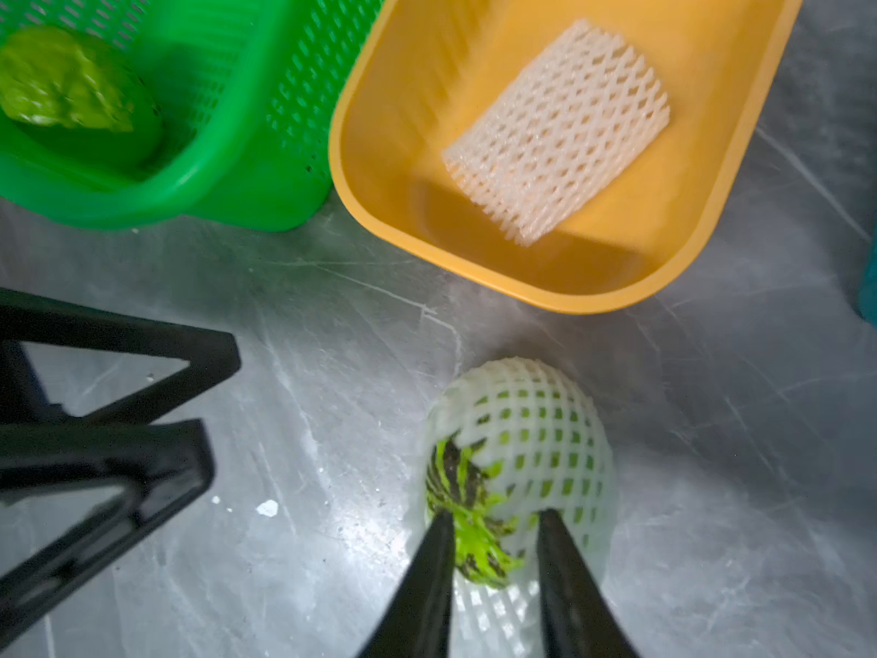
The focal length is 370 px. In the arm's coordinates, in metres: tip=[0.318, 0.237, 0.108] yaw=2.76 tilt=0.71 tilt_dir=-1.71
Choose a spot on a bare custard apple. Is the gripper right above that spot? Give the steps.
Bare custard apple: pixel (64, 79)
Going straight down, the gripper lands at: (501, 509)
Error right in the picture ≈ -0.254 m
Error up in the picture ≈ 0.197 m
Picture right, in the arm's axes = (cos(yaw), sin(yaw)) = (cos(2.76), sin(2.76)) = (-0.928, 0.372)
Picture up, in the arm's axes = (-sin(yaw), cos(yaw)) = (-0.372, -0.928)
Move = error right · picture right + error up · picture up = -0.254 · (-0.928, 0.372) + 0.197 · (-0.372, -0.928) = (0.162, -0.277) m
Target = tip + move = (0.318, 0.237) + (0.162, -0.277) = (0.480, -0.040) m
Length of the move = √(0.162² + (-0.277)²) = 0.321 m
Lined up (within 0.02 m)? 0.321 ≥ 0.02, so no
